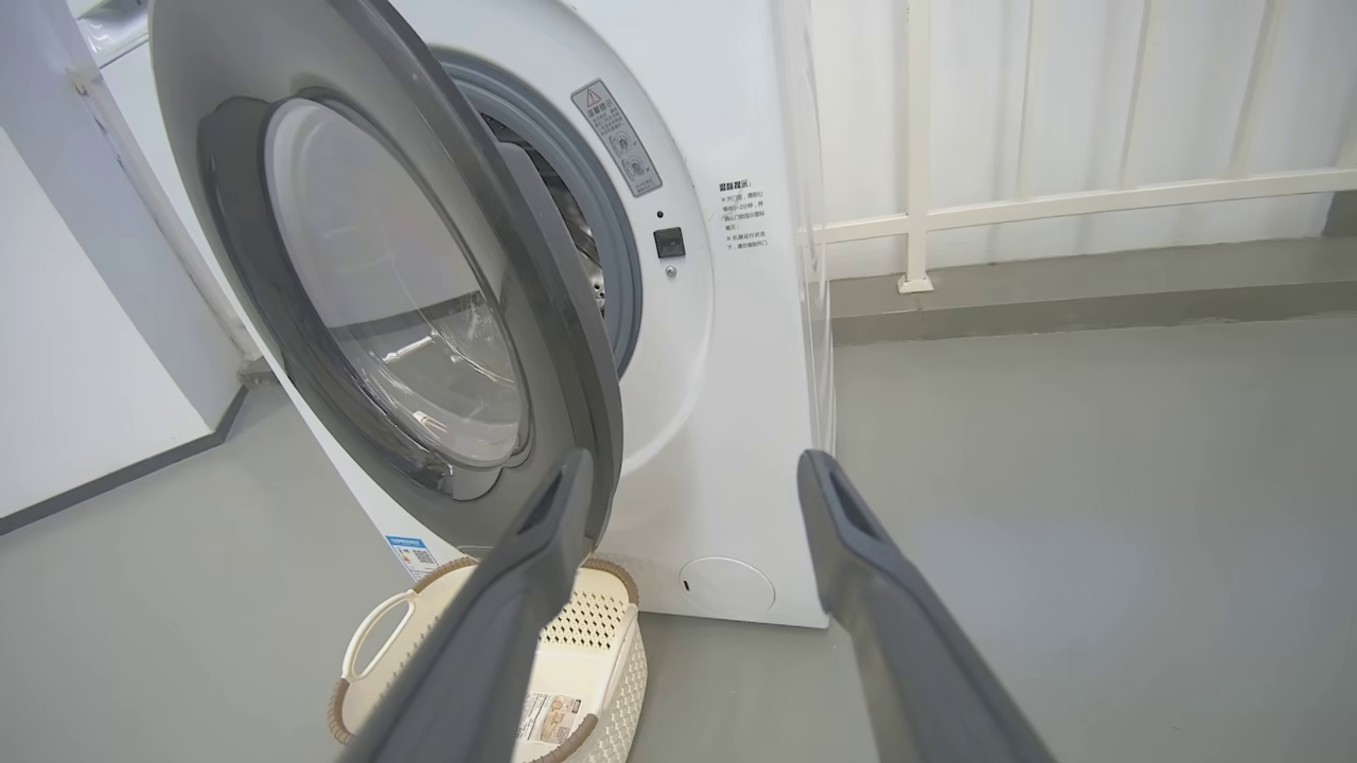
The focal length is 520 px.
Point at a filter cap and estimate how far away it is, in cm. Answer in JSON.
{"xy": [725, 585], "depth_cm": 54.6}
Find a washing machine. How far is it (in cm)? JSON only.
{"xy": [730, 423], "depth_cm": 43.7}
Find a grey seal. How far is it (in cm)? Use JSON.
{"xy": [620, 244], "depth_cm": 39.9}
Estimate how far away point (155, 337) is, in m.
1.31
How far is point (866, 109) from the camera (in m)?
0.95
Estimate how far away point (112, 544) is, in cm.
107.2
